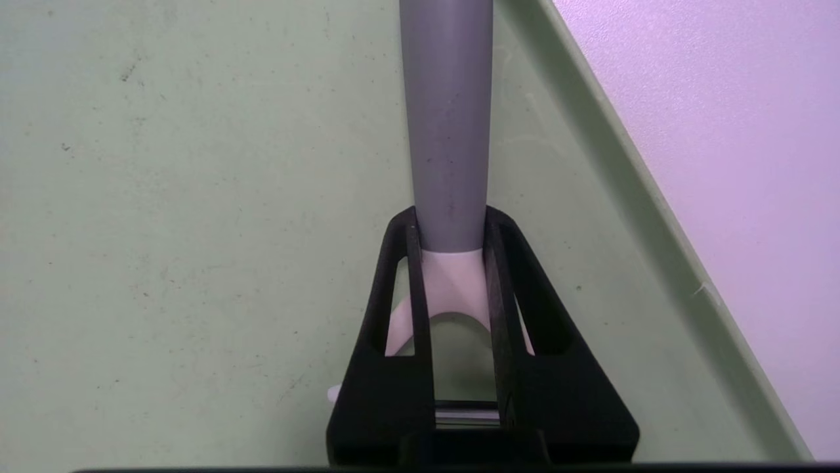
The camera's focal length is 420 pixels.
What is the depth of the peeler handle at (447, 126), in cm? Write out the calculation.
Real size ~ 2.0 cm
Opposite edges: (408, 126), (489, 126)
Apparent size = 489 - 408 = 81 px
Depth = focal length * real size / apparent size = 420 * 2.0 / 81 = 10.4 cm
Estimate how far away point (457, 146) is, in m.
0.104
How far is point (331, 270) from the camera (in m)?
0.131
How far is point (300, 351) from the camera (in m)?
0.134
